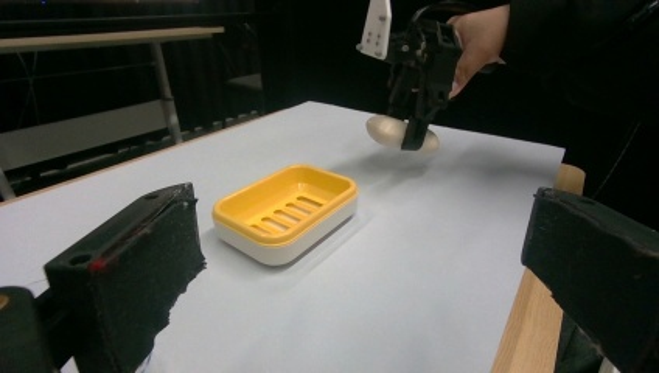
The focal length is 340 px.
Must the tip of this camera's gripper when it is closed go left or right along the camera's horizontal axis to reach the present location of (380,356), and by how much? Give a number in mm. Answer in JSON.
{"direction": "right", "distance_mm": 23}

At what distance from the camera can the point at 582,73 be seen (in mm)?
332

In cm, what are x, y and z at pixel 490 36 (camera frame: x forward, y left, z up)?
(35.6, -17.0, 16.0)

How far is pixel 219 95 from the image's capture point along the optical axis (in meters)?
2.408

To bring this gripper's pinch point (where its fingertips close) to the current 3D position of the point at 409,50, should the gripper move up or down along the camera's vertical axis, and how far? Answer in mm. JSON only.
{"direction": "up", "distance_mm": 149}

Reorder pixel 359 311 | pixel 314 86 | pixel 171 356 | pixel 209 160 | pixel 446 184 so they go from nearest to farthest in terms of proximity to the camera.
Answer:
pixel 171 356 → pixel 359 311 → pixel 446 184 → pixel 209 160 → pixel 314 86

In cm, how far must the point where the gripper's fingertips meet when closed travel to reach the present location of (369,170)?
35.5

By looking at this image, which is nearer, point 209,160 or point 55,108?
point 209,160

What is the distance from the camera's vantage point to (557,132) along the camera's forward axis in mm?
646

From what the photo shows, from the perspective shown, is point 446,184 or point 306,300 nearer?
point 306,300

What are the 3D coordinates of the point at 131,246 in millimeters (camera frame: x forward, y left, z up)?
(65, 38, -11)

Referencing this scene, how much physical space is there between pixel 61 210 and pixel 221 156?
0.673 ft

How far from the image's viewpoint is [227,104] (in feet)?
8.127

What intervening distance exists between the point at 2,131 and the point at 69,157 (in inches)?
12.57

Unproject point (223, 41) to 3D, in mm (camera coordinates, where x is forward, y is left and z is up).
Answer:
(2295, 729, 996)

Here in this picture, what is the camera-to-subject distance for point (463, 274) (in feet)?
0.926

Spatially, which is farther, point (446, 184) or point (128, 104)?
point (128, 104)

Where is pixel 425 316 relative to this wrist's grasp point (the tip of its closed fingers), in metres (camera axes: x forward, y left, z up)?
(0.131, -0.060, -0.087)

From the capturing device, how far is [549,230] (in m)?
0.082

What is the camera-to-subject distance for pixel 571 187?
0.418m

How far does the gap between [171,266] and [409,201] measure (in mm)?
334

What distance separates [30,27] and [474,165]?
1.298 m

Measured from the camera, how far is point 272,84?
1246mm

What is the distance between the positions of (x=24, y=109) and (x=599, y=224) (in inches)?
90.39

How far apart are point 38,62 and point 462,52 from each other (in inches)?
83.23

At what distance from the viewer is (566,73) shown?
0.342 m

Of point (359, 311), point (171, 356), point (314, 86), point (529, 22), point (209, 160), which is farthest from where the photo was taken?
point (314, 86)
